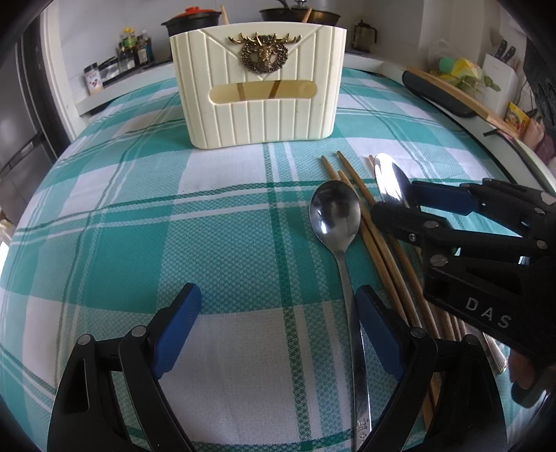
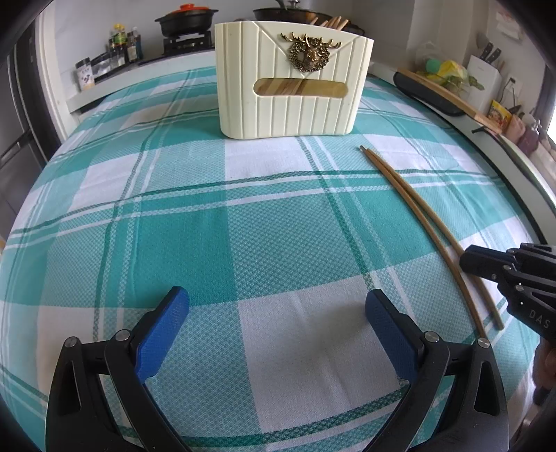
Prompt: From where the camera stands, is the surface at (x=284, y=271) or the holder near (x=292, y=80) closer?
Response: The surface at (x=284, y=271)

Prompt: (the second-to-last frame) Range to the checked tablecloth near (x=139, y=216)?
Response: Around 15.1 centimeters

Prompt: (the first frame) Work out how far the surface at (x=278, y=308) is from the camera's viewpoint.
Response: Around 11.1 centimeters

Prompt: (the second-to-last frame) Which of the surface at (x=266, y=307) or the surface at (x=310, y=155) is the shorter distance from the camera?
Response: The surface at (x=266, y=307)

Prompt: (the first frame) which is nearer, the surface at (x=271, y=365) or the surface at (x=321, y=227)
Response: The surface at (x=271, y=365)

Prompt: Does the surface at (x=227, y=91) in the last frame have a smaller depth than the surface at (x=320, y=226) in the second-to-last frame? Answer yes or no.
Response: No

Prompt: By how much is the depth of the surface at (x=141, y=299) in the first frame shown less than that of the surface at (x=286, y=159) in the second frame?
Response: 8.0 centimeters

